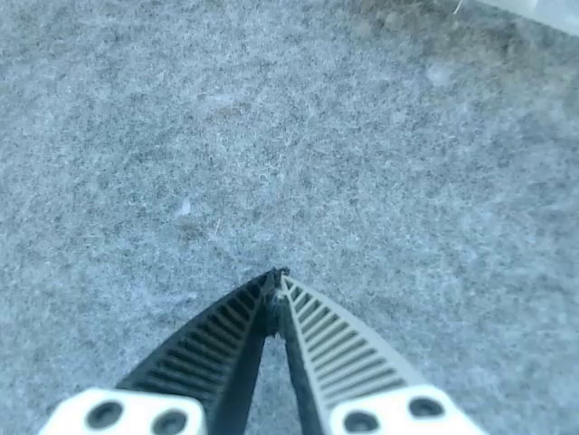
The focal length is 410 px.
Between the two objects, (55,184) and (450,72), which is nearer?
(450,72)

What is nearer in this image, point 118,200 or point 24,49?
point 118,200

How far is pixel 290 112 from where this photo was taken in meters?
0.142

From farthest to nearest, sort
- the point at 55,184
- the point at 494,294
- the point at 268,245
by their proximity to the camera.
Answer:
the point at 55,184 > the point at 268,245 > the point at 494,294

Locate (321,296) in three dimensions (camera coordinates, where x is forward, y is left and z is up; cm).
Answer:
(11.4, -0.9, -2.2)

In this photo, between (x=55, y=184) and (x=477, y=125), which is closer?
(x=477, y=125)

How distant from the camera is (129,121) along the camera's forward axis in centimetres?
16.2

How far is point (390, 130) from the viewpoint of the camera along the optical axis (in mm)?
132

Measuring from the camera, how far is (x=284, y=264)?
0.139m

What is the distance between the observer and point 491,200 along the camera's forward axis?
0.122 meters

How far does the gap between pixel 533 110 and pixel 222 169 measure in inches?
3.98

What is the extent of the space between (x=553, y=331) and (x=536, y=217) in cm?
3.2

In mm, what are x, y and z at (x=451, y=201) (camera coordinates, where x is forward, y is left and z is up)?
(125, -50, 5)

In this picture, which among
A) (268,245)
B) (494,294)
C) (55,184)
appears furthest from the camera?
(55,184)

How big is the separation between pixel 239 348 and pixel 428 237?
67 mm

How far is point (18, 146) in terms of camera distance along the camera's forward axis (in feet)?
0.584

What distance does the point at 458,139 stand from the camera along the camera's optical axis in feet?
0.414

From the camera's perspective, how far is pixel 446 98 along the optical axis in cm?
12.8

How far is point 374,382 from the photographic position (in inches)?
3.31

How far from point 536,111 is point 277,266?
9.2 cm

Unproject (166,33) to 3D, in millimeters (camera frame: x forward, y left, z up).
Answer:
(160, 48, 72)

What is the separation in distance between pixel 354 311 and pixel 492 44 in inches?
3.64

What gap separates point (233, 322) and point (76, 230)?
0.093 m
